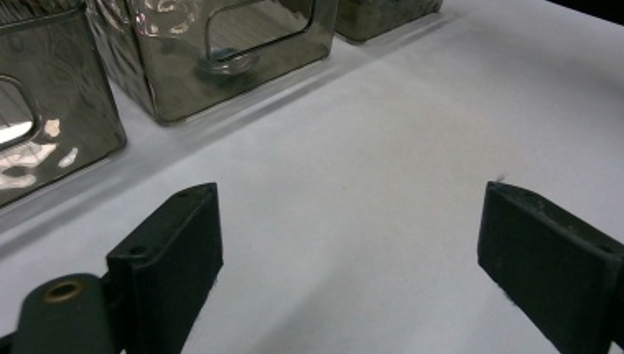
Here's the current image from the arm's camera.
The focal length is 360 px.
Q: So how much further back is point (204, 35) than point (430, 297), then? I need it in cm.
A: 3.2
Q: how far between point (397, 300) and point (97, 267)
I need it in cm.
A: 12.7
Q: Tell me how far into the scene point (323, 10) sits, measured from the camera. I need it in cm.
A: 24.6
